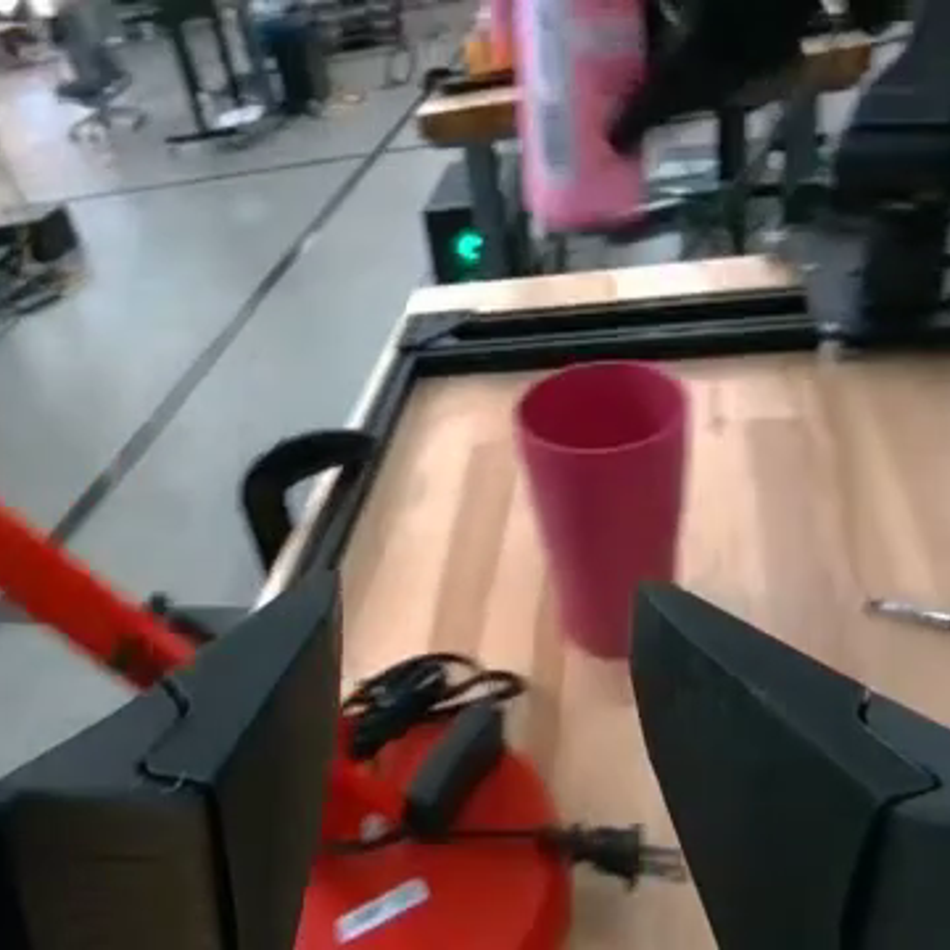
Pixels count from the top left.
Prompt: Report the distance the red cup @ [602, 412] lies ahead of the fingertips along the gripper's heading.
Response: 30.1 cm from the fingertips.

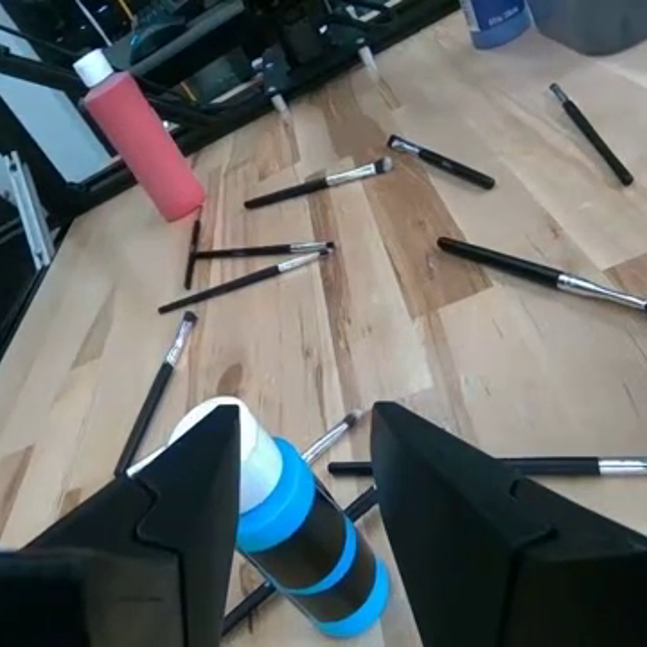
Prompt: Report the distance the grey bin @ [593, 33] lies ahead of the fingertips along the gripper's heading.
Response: 35.2 cm from the fingertips.

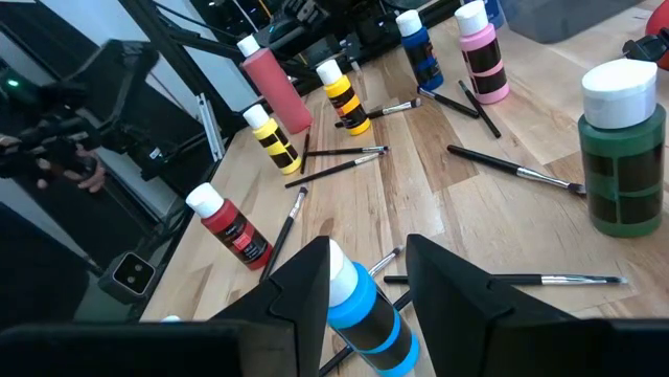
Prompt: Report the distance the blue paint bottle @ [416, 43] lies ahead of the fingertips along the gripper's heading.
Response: 35.7 cm from the fingertips.

